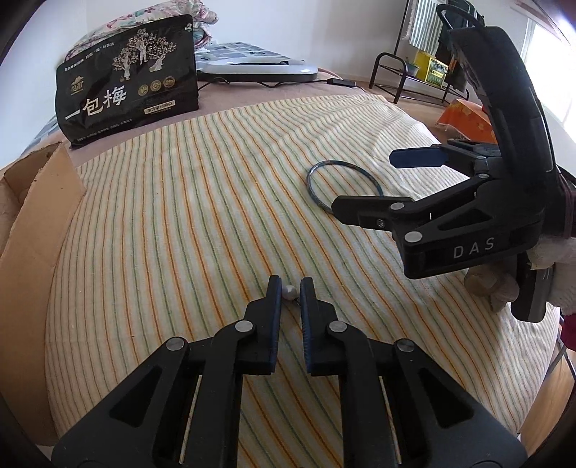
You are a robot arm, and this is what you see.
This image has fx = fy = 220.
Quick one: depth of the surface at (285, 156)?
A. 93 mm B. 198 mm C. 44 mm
B.
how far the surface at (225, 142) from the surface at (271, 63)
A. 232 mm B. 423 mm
B.
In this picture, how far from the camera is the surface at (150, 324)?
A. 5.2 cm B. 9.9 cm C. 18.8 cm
B.
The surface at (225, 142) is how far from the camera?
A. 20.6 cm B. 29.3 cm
A.
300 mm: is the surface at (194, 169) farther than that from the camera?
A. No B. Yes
A.
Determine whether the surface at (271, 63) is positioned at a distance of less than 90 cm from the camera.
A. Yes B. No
A.
